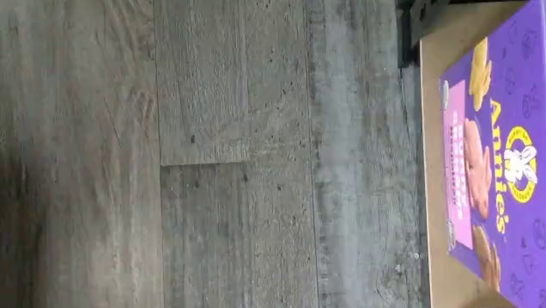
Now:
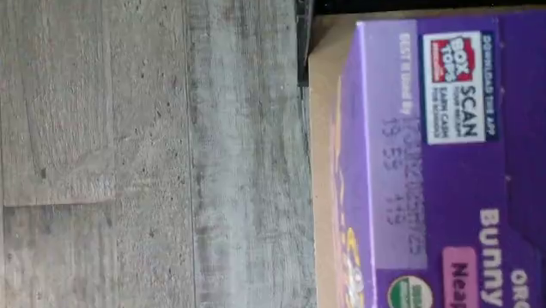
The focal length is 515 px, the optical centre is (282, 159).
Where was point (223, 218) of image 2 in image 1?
[337, 175]
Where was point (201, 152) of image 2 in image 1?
[318, 122]
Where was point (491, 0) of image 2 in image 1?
out of view
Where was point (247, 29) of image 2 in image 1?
[356, 22]
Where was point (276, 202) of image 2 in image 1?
[380, 163]
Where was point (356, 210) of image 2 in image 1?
[527, 112]
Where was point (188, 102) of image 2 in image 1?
[307, 82]
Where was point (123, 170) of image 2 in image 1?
[256, 137]
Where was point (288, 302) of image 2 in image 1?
[392, 244]
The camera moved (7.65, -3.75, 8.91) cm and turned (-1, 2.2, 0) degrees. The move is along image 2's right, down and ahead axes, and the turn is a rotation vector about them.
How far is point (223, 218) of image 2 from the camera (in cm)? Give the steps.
In image 1: (337, 175)
Lens distortion: small
Corrected for the turn = (337, 175) rotated by (1, -2.2, 0) degrees = (317, 166)
Disparity in x = 317 - 223 = 94 px
Pixels from centre = 317 - 282 = 35 px
Depth = (focal length × move right - pixels from centre × move ahead) / disparity = (515 × 7.65 - 35 × 8.91) / 94 = (3939.75 - 311.85) / 94 = 3627.9 / 94 = 38.6 cm
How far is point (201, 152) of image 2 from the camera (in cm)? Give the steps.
In image 1: (318, 122)
Lens distortion: small
Corrected for the turn = (318, 122) rotated by (1, -2.2, 0) degrees = (298, 113)
Disparity in x = 298 - 201 = 97 px
Pixels from centre = 298 - 282 = 16 px
Depth = (focal length × move right - pixels from centre × move ahead) / disparity = (515 × 7.65 - 16 × 8.91) / 97 = (3939.75 - 142.56) / 97 = 3797.19 / 97 = 39.1 cm
